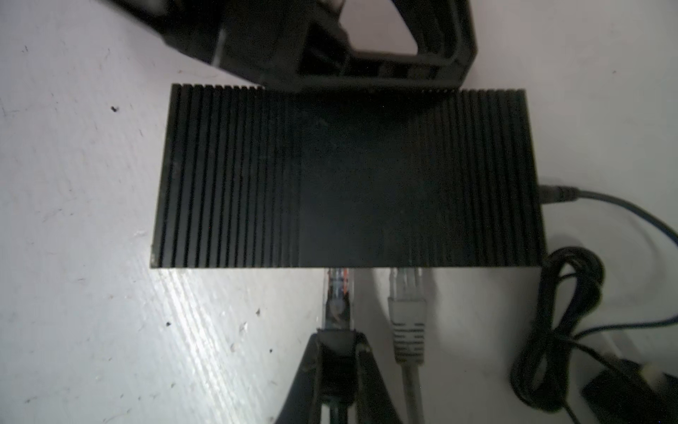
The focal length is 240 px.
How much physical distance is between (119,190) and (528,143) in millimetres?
179

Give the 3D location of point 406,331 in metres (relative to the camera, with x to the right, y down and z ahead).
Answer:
(0.027, 0.045, 0.093)

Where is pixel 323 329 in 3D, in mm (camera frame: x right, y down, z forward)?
(-5, 42, 87)

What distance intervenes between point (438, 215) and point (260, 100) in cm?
8.2

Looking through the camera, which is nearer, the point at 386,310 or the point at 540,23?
the point at 386,310

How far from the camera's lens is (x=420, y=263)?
88 millimetres

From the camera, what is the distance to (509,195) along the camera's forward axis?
9.1 cm

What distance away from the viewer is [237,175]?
92 mm

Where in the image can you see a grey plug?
(407, 308)

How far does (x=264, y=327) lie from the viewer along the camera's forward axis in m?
0.103

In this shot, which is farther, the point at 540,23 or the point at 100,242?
the point at 540,23

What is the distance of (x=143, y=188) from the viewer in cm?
11.1

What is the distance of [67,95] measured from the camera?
11.7 centimetres

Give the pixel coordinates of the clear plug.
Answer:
(337, 293)

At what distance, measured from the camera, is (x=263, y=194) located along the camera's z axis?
0.091 m

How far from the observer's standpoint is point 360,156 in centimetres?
9.4

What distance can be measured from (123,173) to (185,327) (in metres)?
0.073

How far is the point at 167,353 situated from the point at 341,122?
11.6cm

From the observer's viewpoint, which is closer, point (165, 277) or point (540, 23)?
point (165, 277)
